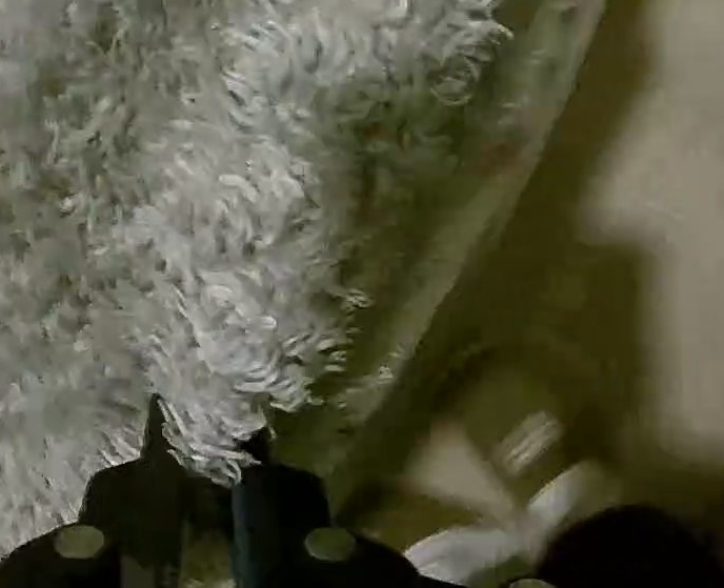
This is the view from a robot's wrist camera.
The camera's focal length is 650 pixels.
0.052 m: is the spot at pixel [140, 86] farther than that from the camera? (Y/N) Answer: Y
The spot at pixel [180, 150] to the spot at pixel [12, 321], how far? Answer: approx. 0.052 m
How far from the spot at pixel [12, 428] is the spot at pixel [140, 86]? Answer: approx. 0.080 m
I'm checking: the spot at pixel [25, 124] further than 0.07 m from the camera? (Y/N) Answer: Y
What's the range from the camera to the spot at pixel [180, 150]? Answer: approx. 0.111 m
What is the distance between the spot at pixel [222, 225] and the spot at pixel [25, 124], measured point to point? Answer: approx. 0.046 m
